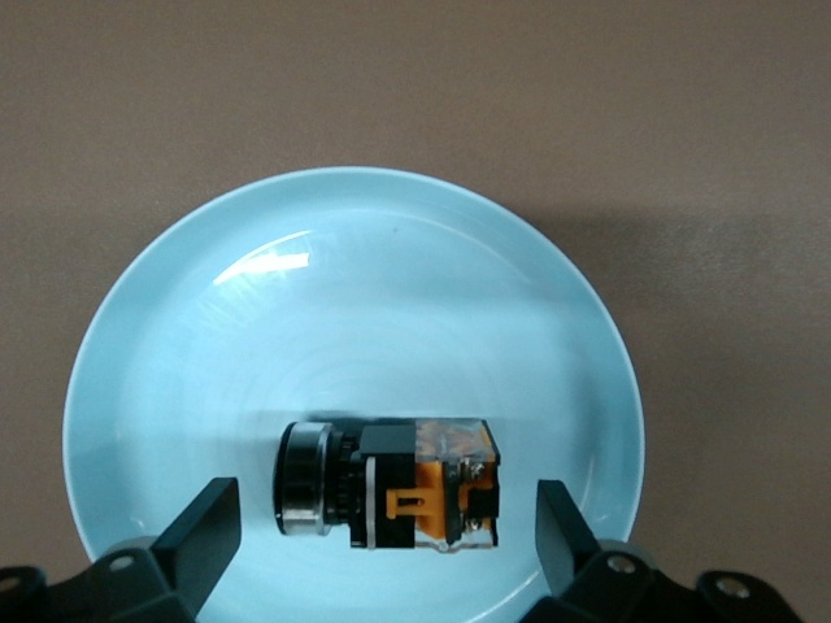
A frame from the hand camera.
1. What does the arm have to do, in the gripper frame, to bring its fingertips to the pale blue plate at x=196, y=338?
left by 6.4 cm, then up by 5.5 cm, then forward by 0.8 cm
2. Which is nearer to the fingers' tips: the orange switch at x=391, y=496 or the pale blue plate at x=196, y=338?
orange switch
